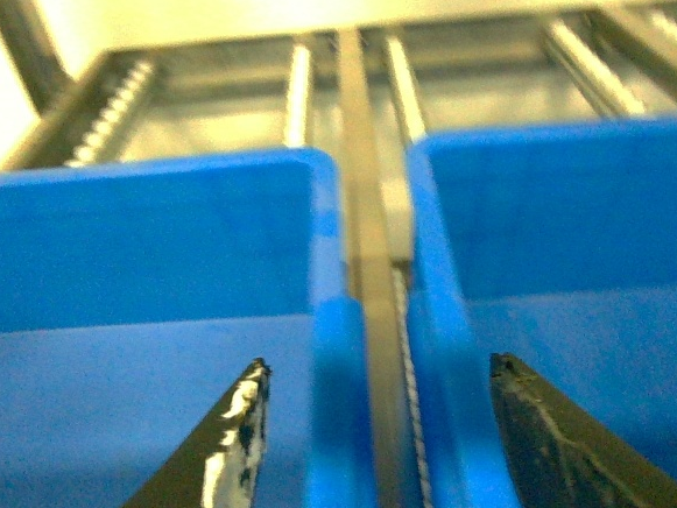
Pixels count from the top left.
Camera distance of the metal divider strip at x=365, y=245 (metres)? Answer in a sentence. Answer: I'd estimate 0.457 meters.
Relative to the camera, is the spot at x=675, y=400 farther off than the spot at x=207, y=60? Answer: no
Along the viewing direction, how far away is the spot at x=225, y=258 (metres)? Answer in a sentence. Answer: The spot at x=225, y=258 sits about 0.352 meters away.
